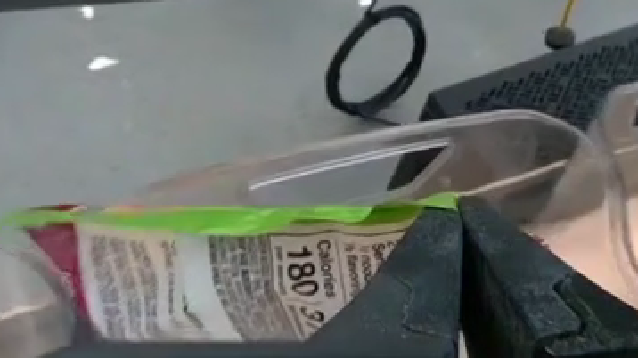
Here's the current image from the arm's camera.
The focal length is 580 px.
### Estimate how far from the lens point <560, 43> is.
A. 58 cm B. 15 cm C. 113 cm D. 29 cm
C. 113 cm

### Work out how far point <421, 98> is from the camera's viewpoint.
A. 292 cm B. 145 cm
B. 145 cm

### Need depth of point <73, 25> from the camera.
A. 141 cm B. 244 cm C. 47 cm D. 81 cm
A. 141 cm

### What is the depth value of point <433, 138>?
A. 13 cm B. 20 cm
B. 20 cm

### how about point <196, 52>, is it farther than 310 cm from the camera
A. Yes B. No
B. No

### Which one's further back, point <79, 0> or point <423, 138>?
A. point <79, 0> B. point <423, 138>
A. point <79, 0>

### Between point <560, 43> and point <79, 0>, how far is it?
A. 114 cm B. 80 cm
A. 114 cm

